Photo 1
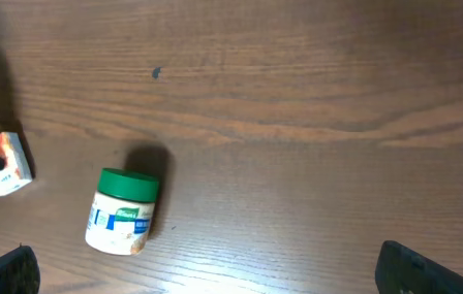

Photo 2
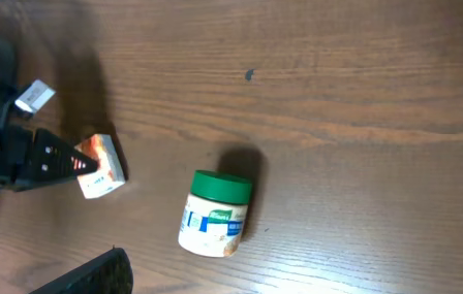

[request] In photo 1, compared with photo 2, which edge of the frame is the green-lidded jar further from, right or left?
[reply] right
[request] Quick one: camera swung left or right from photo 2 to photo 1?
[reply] right
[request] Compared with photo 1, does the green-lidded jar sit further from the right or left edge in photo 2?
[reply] left
